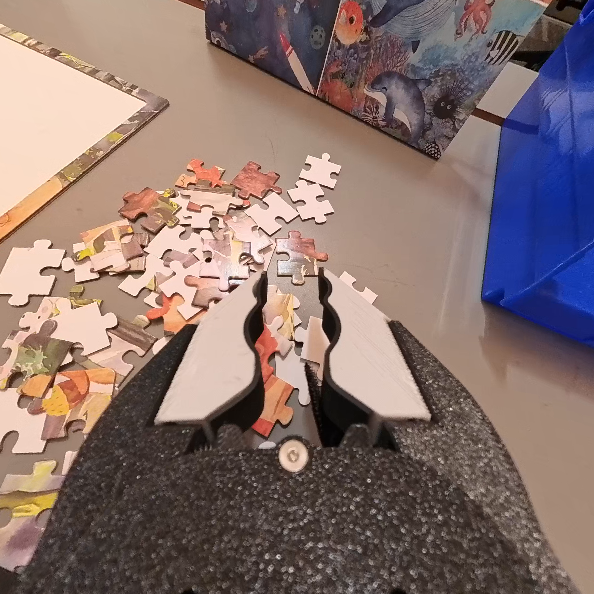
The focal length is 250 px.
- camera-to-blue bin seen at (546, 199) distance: 17.2 centimeters
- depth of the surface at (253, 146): 23.8 centimeters
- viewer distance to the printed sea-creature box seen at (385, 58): 23.1 centimeters
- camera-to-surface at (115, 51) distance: 26.3 centimeters
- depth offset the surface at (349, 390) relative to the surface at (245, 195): -14.3 centimeters
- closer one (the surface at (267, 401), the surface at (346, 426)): The surface at (346, 426)
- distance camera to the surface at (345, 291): 11.1 centimeters
